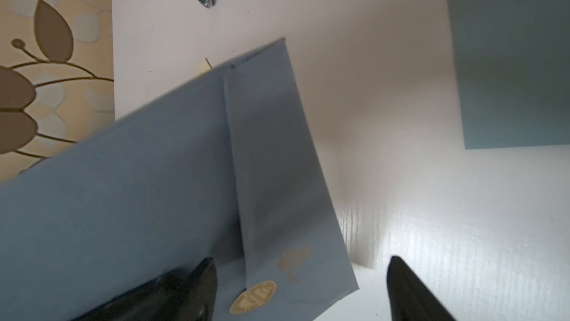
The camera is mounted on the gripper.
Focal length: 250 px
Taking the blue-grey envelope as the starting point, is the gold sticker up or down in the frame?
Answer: down
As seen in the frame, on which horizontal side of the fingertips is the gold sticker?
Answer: left
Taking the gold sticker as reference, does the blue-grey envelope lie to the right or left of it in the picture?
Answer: left
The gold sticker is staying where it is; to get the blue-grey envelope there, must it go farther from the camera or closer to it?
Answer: farther
